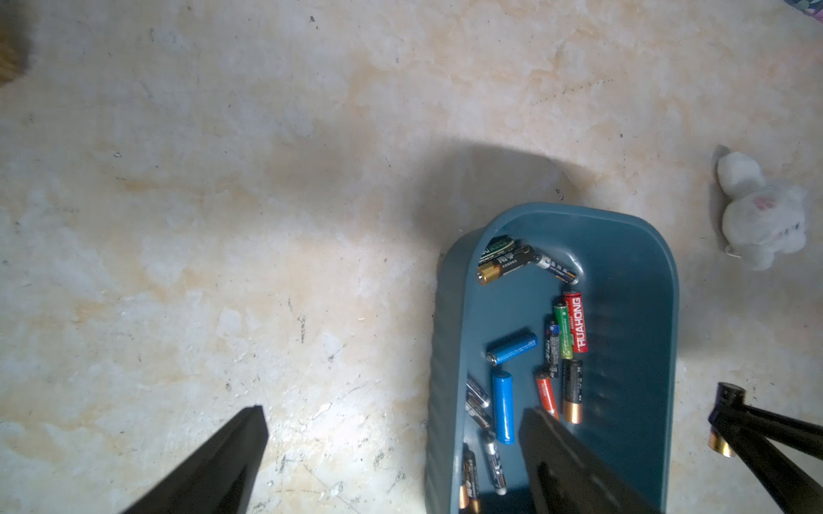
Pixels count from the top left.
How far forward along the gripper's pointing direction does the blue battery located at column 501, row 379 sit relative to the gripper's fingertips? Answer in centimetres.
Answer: 9.5
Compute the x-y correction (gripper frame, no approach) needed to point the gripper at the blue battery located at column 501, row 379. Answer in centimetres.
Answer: right: 7.6 / down: 9.1
